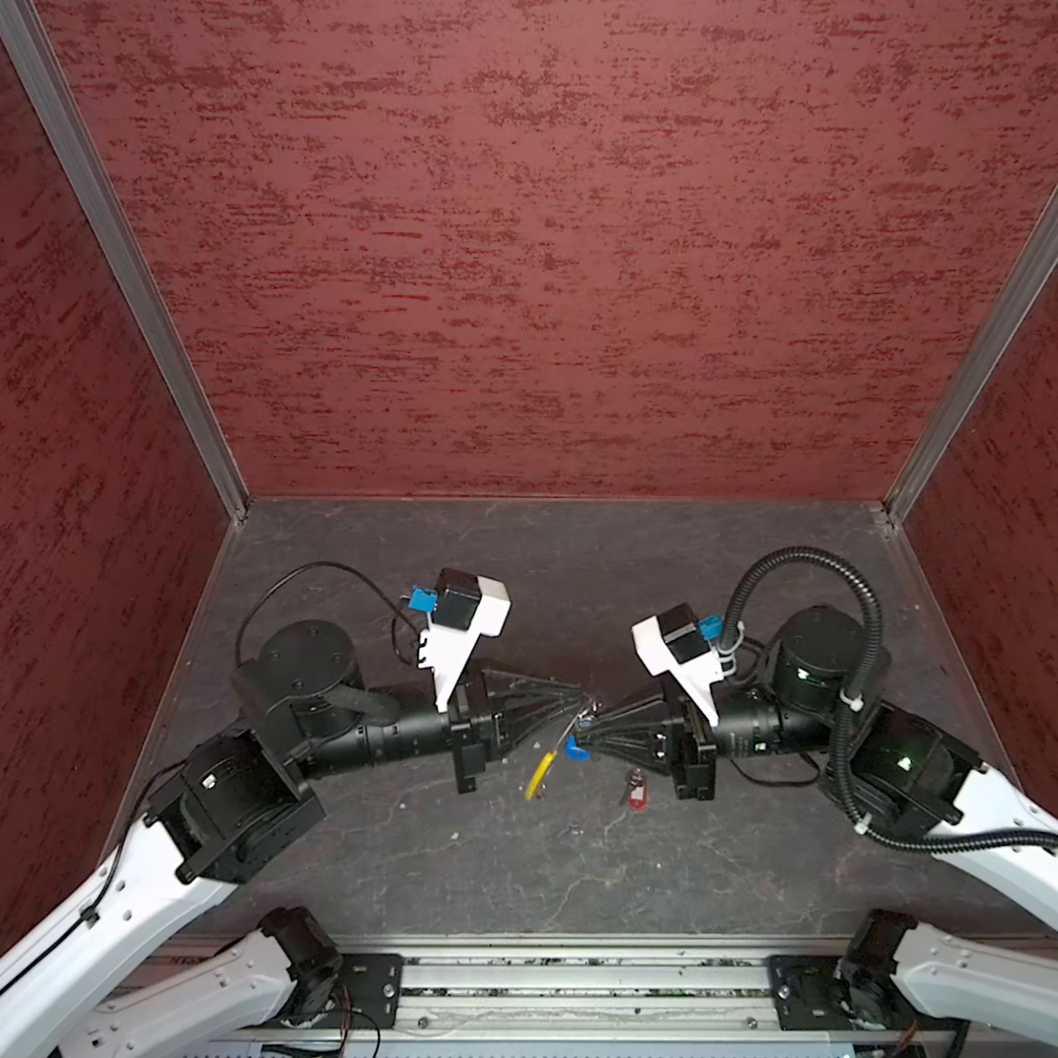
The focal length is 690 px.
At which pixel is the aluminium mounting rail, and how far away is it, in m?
(447, 994), 0.767 m
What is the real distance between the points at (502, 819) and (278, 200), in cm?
83.1
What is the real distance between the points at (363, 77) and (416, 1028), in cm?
103.2
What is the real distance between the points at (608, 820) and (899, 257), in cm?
83.9
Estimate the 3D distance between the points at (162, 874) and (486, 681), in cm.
22.8
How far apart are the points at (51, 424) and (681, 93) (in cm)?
81.2
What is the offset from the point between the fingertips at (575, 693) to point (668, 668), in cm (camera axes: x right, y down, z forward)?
6.5, -2.3, -2.7
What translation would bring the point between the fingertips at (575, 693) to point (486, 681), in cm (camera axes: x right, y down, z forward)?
-6.5, -1.5, -3.7
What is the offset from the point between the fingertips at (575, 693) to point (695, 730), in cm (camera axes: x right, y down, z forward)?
9.0, 2.7, -0.7
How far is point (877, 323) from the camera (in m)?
1.001
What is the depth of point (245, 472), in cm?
123.3
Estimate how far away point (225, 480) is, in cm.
121.1
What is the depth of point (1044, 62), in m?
0.761
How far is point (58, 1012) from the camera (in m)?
0.411
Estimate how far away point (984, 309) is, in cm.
98.9
